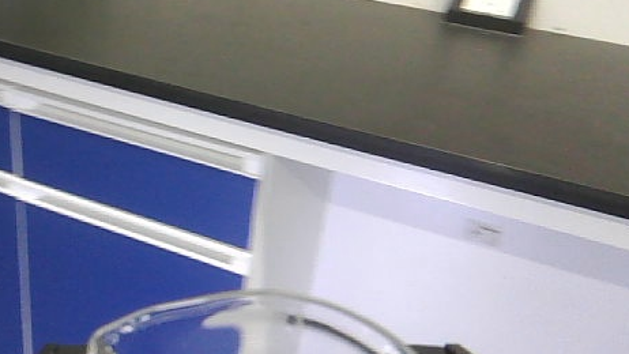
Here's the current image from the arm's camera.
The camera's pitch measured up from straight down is 64°.
